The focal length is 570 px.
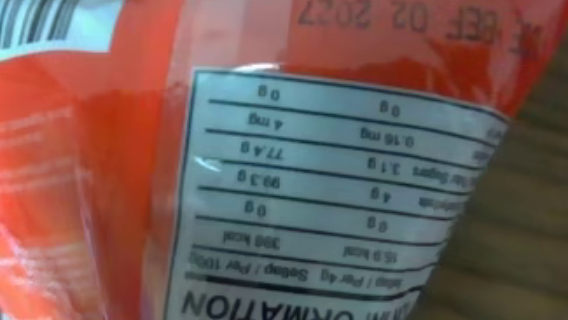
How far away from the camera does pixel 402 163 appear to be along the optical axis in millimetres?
63

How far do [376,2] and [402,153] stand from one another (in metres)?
0.017

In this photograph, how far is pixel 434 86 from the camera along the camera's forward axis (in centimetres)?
6.5

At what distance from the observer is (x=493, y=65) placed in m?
0.069

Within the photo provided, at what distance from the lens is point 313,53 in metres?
0.063

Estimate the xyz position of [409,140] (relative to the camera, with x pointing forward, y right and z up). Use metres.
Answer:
(0.064, 0.013, 0.002)

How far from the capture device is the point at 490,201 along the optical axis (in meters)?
0.126

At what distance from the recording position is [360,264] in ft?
0.203

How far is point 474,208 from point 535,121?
0.021 m

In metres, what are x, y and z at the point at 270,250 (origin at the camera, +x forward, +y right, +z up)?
(0.060, -0.002, -0.010)

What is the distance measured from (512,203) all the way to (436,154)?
0.070 metres

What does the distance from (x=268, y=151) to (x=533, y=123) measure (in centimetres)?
8.4

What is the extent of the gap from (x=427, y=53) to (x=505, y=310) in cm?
8.2

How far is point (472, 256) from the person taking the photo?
0.127 metres

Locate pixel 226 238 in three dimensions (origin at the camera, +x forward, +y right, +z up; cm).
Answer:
(6.0, -0.6, -0.8)

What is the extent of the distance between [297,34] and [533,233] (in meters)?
0.087

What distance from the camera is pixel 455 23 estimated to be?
6.9cm

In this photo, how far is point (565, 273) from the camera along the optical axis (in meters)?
0.128
